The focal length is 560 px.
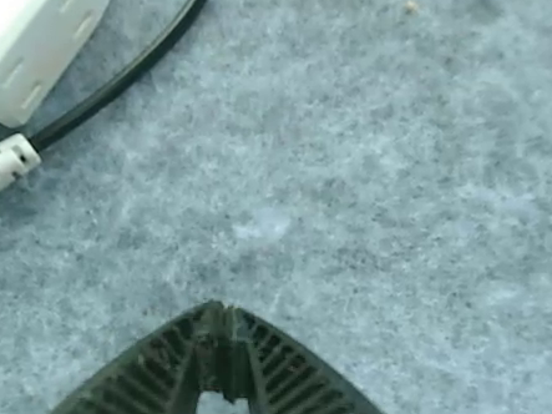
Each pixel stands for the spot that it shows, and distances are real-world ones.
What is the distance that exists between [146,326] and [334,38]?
87mm

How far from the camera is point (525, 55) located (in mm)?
148

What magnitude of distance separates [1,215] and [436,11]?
0.122m

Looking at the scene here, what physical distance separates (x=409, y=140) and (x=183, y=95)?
5.9 centimetres

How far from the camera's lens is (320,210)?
14.1cm

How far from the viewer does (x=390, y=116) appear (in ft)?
0.476

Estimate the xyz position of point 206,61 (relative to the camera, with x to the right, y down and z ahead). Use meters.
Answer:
(-0.018, -0.038, 0.146)

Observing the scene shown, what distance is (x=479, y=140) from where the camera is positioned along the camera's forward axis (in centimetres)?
14.5

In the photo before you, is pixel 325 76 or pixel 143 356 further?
pixel 325 76

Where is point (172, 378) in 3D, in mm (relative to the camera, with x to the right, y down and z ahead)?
(-19, 31, 100)

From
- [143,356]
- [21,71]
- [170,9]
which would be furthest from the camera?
[170,9]

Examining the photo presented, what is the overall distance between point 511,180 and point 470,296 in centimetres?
3.1

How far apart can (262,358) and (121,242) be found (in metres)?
0.051

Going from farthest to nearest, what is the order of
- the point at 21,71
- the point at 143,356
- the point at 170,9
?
the point at 170,9 → the point at 21,71 → the point at 143,356

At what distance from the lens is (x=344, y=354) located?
0.448 feet

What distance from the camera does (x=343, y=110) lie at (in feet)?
0.476

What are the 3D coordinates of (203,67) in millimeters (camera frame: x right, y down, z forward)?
(-19, -36, 146)

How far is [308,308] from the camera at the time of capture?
0.137m

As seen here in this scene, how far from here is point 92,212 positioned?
0.454 feet

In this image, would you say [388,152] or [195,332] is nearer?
[195,332]

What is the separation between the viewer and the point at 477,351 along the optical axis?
13.8cm

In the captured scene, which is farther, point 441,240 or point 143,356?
point 441,240
